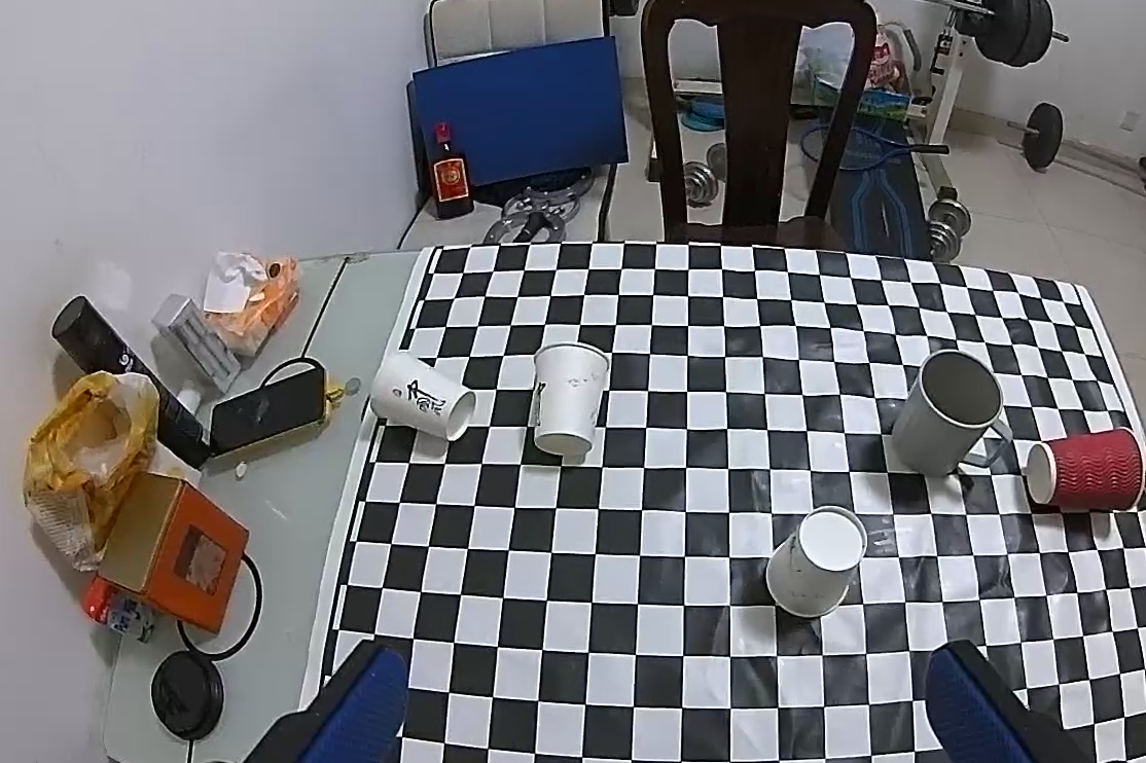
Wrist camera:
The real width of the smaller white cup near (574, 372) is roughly 59 mm.
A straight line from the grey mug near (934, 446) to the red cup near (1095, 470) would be 167 mm long.
